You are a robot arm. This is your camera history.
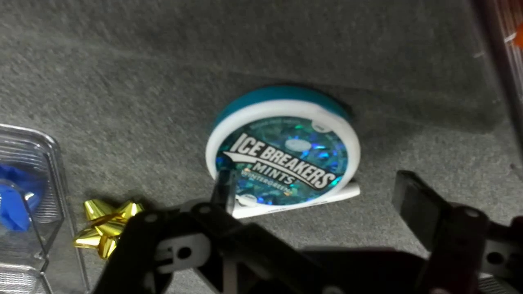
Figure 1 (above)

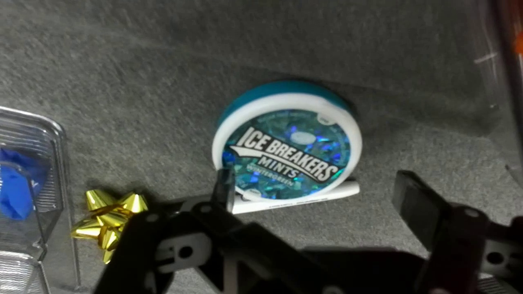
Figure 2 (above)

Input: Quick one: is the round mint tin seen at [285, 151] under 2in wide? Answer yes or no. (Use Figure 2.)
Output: no
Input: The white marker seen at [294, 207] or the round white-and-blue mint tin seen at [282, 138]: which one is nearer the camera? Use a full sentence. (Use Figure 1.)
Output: Between the white marker seen at [294, 207] and the round white-and-blue mint tin seen at [282, 138], the one closer to the camera is the round white-and-blue mint tin.
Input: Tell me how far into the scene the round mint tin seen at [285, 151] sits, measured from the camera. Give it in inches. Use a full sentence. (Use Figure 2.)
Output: Looking through the camera, the round mint tin seen at [285, 151] is about 6.2in away.
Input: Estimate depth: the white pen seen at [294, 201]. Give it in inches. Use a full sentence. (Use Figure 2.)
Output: The distance from the camera to the white pen seen at [294, 201] is 7.4in.
